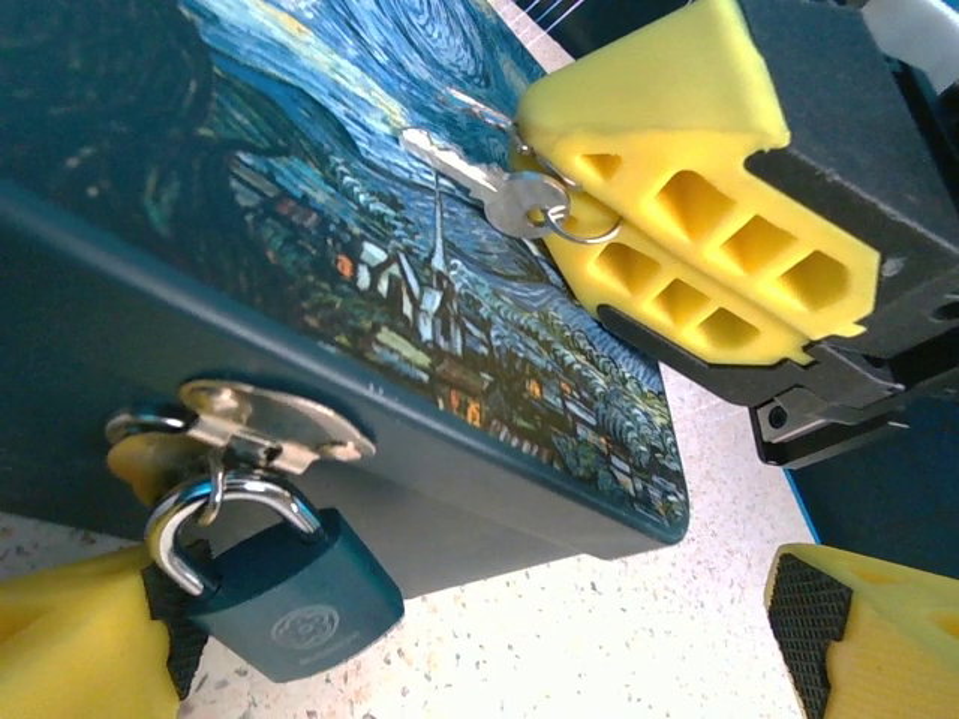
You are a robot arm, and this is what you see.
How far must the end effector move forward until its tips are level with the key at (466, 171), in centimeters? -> 2.8 cm.
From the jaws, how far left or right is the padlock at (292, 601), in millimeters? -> 26 mm left.
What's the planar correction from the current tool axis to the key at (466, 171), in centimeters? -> 0.4 cm left; 5.7 cm up.
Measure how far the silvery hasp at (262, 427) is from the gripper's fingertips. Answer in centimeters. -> 4.7 cm.
